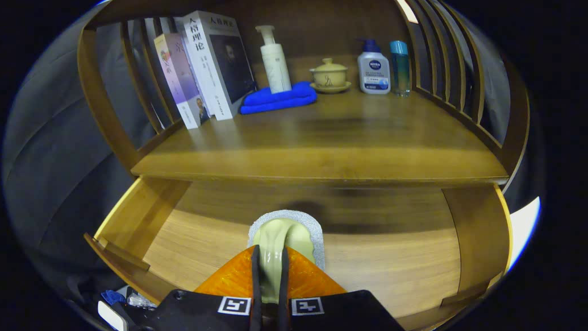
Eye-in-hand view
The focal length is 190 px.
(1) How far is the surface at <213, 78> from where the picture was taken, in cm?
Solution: 26.4 centimeters.
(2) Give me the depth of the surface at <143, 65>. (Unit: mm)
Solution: 218 millimeters.
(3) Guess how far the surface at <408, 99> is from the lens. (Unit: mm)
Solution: 293 millimeters.
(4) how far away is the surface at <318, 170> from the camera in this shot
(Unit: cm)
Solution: 16.0 centimeters.
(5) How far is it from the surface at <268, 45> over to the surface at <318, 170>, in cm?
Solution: 30.1 centimeters.
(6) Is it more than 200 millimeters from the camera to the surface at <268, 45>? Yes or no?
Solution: Yes.
